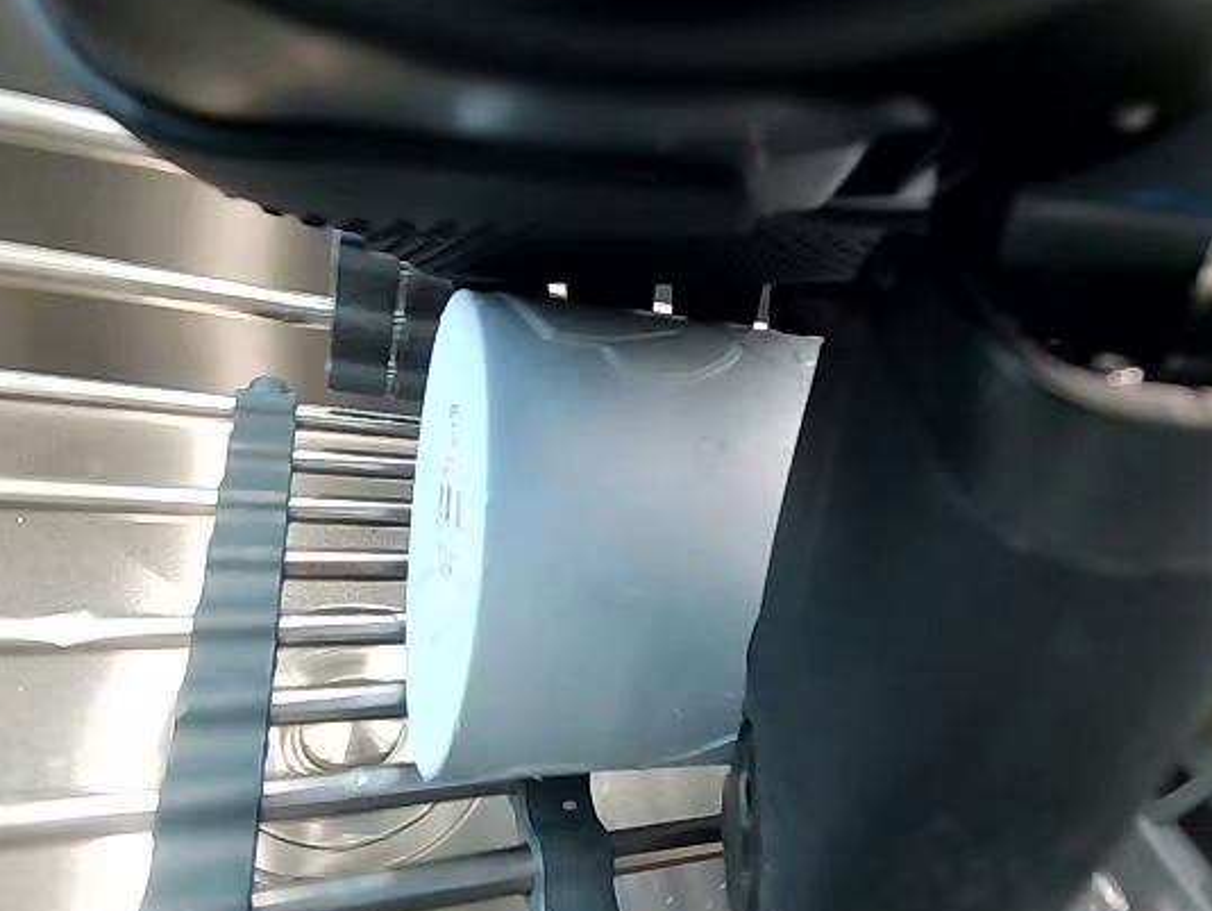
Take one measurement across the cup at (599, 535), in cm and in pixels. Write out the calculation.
Actual size ≈ 5.8 cm
Edge pixels: (568, 774), (628, 319)
Size in the image = √((628 - 568)² + (774 - 319)²) = 459 px
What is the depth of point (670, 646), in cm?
8.1
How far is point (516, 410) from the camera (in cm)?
7.8
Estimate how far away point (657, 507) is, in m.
0.08
